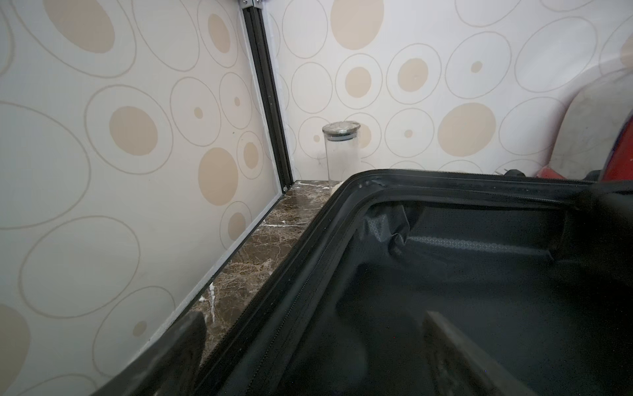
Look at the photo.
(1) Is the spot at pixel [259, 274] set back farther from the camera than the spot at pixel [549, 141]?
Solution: No
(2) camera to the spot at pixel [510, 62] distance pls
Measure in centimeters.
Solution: About 40.1 centimeters
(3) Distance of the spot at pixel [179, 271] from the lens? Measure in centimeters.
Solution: About 35.7 centimeters
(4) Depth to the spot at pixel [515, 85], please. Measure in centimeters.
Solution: About 41.2 centimeters
